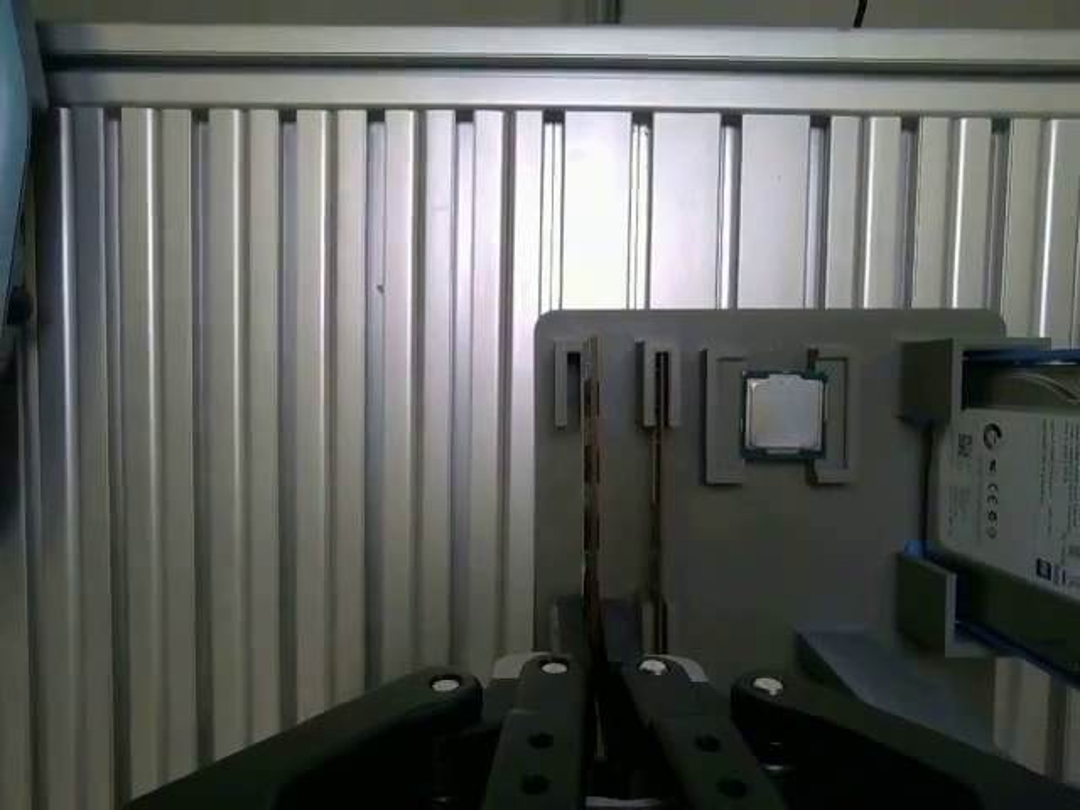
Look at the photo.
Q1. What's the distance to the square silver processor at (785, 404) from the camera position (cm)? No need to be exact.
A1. ~28 cm

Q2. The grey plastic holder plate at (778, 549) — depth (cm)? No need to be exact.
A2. ~29 cm

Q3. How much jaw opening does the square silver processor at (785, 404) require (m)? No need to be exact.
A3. ~0.03 m

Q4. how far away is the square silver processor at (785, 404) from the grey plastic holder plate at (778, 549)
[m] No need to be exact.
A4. ~0.07 m

